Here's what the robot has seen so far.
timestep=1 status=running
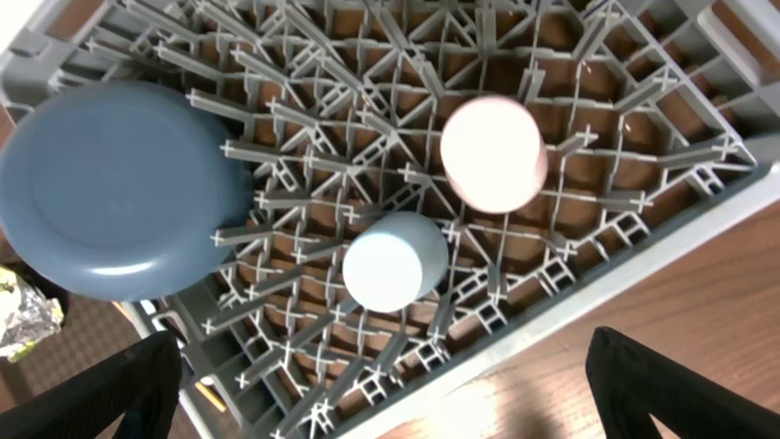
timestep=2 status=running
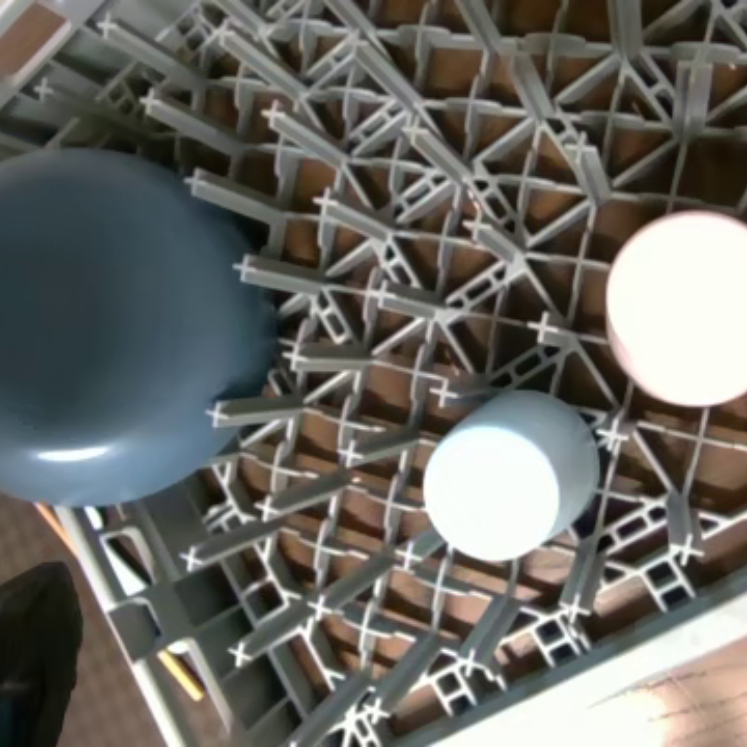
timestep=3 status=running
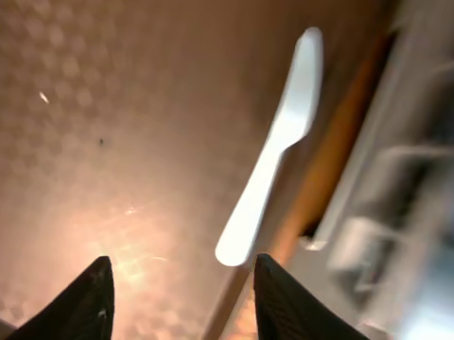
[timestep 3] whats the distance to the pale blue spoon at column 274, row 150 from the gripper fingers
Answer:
roughly 146 mm
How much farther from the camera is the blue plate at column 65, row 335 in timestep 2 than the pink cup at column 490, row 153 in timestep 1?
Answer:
102 mm
